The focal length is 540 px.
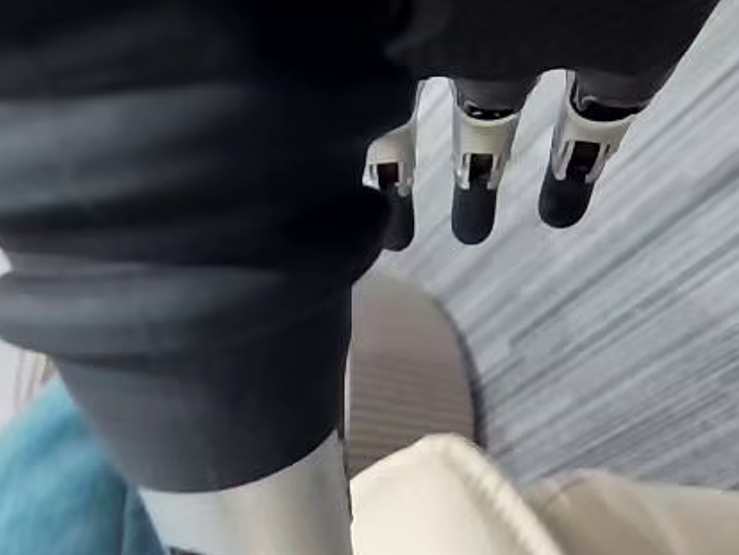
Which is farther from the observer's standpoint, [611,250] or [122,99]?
[611,250]

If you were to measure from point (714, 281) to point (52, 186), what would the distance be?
0.656 metres

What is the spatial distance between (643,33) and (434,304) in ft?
2.618

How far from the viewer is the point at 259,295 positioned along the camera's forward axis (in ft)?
0.208

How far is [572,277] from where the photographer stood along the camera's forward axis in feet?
2.302

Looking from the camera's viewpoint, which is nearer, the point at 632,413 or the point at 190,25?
the point at 190,25

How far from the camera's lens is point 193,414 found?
0.228 feet

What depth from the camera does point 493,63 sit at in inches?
2.92

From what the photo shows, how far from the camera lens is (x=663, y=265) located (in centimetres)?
61.9

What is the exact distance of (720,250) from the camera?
1.897 ft

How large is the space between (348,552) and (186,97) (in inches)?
3.05

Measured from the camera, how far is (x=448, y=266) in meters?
0.874

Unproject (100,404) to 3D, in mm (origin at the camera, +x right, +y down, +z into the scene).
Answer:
(-34, 16, 68)

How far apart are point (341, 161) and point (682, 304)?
635 millimetres

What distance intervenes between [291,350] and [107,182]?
3.0cm

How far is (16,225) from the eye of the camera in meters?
0.056

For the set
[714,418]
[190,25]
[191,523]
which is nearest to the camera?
[190,25]

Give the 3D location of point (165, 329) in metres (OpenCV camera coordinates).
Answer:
(-0.023, 0.006, 0.062)

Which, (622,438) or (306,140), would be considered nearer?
(306,140)

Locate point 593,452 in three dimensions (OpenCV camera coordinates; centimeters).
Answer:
(26.2, 20.4, 60.0)

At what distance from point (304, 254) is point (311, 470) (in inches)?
1.48

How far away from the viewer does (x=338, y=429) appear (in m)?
0.085

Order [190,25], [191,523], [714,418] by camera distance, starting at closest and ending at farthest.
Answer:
1. [190,25]
2. [191,523]
3. [714,418]
